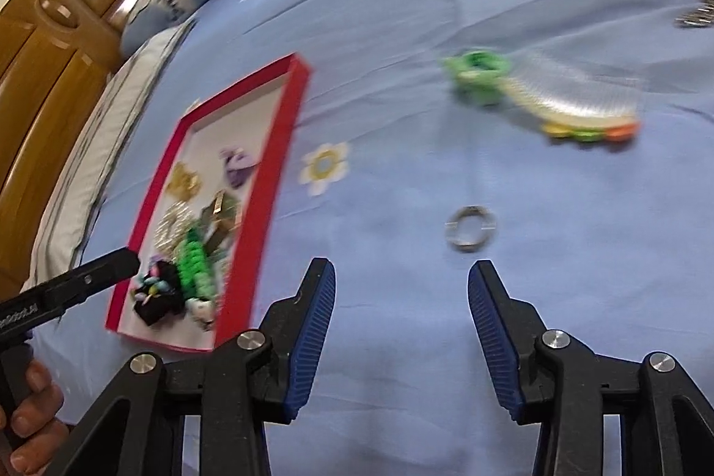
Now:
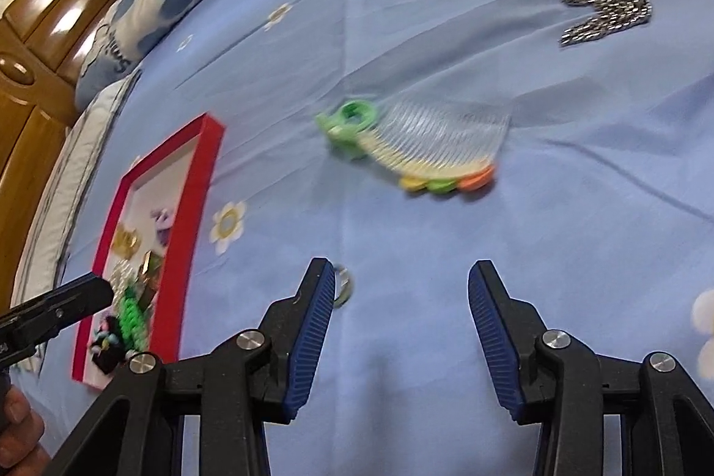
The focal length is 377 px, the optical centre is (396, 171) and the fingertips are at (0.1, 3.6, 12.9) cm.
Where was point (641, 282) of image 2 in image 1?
out of view
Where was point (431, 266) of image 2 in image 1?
[580, 211]
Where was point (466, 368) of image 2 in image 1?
[620, 309]
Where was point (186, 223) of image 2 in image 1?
[271, 162]
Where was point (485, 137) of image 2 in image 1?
[625, 96]
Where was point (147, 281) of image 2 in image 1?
[218, 222]
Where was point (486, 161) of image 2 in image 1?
[630, 117]
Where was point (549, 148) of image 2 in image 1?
[680, 113]
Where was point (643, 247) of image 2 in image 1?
out of view
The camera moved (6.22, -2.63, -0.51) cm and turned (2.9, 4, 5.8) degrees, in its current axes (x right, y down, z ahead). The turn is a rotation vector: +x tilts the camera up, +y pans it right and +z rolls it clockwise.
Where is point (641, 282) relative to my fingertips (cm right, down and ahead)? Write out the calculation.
Match in image 1: out of view, so can't triangulate
Depth ~ 12.0 cm
Right of the camera ~ 9.6 cm
Down from the camera ~ 4.3 cm
From the fingertips = (right, down, depth) - fingertips = (9.6, 4.3, 12.0) - (0.1, 3.6, 12.9) = (9.5, 0.7, -0.9) cm
If I closed now, would that point be between the fingertips? no
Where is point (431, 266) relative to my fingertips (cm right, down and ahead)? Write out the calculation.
Match in image 1: (580, 211)
Lens distortion: too large to triangulate
Depth ~ 17.6 cm
Right of the camera ~ 1.7 cm
Down from the camera ~ 4.6 cm
From the fingertips = (right, down, depth) - fingertips = (1.7, 4.6, 17.6) - (0.1, 3.6, 12.9) = (1.6, 1.0, 4.7) cm
If I closed now, would that point be between the fingertips? no
